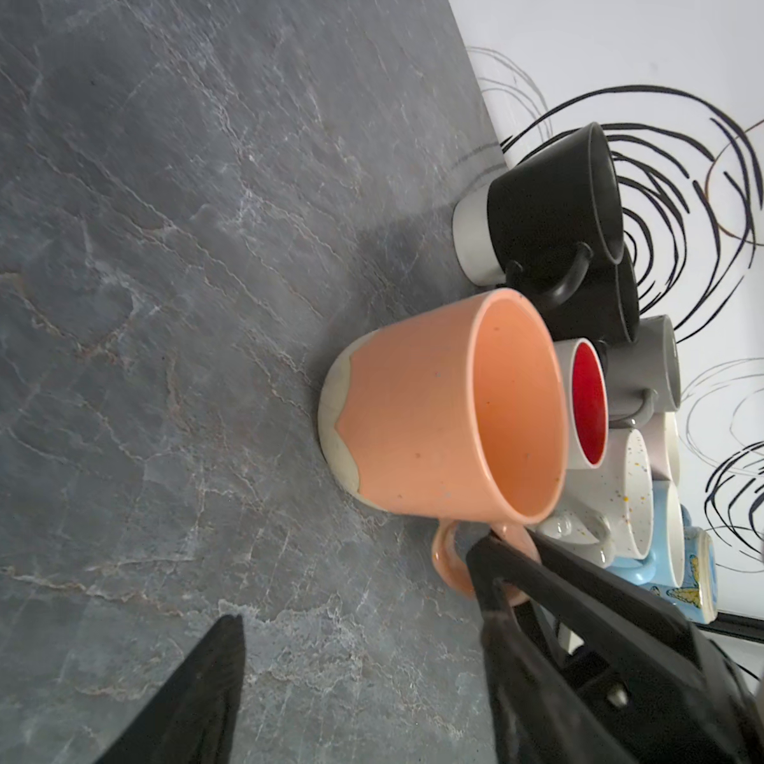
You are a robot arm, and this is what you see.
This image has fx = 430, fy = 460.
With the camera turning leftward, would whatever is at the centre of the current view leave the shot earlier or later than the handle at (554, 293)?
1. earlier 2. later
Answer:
2.
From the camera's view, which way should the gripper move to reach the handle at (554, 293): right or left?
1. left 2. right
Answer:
2.
